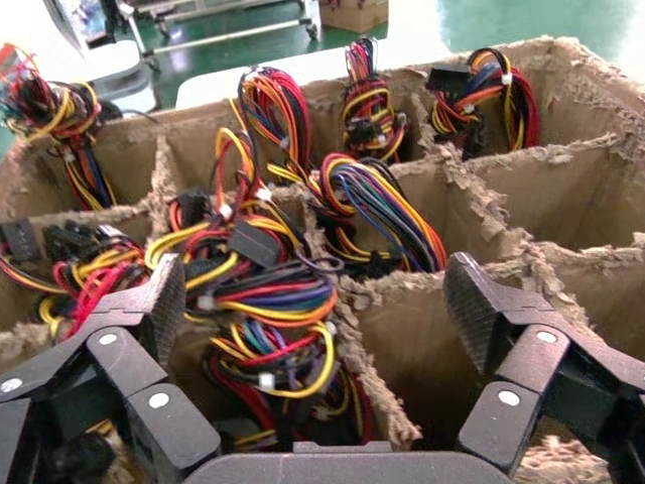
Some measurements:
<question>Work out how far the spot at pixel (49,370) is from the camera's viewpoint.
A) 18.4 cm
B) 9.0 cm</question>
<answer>B) 9.0 cm</answer>
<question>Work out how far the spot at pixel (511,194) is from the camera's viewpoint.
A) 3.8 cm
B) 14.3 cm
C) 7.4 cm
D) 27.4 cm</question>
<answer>D) 27.4 cm</answer>
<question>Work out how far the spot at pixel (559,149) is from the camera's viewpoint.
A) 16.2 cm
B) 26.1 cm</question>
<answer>B) 26.1 cm</answer>
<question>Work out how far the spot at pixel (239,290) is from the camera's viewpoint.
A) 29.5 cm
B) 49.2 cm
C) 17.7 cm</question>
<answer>C) 17.7 cm</answer>
